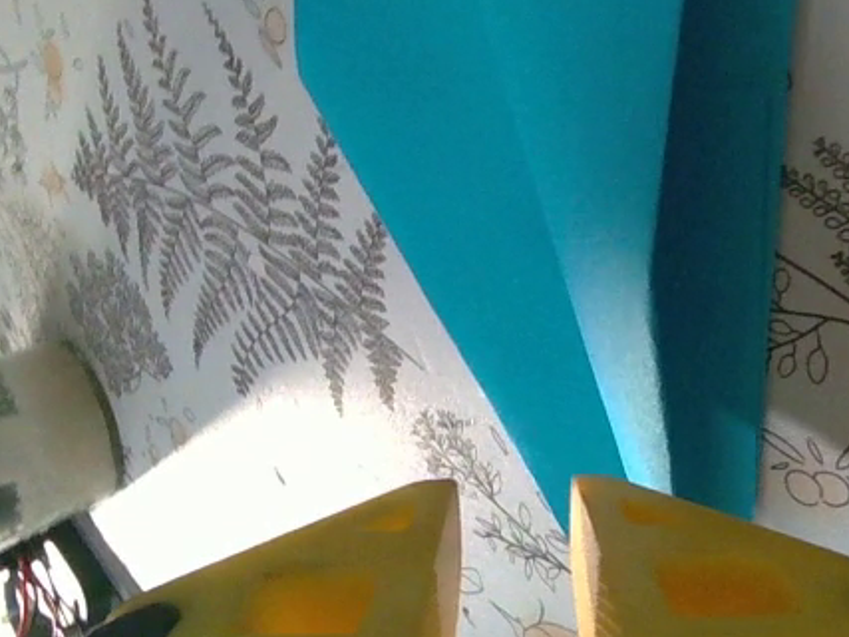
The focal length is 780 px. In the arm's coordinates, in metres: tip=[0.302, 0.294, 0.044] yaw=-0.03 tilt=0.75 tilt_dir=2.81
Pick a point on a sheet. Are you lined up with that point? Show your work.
Sheet: pixel (543, 140)
Going straight down, the gripper lands at: (652, 417)
Offset right in the image ~ -0.019 m
Offset up in the image ~ 0.040 m
Image right, in the arm's axes = (cos(yaw), sin(yaw)) = (cos(-0.03), sin(-0.03)) = (1.000, -0.030)
Image up, in the arm's axes = (-sin(yaw), cos(yaw)) = (0.030, 1.000)
Move = offset right * image right + offset up * image up = -0.019 * (1.000, -0.030) + 0.040 * (0.030, 1.000) = (-0.018, 0.041) m
Goal = tip + move = (0.302, 0.294) + (-0.018, 0.041) = (0.284, 0.335) m
Length of the move = sqrt((-0.018)**2 + 0.041**2) = 0.045 m
Lined up (within 0.02 m)? 0.045 >= 0.02, so no
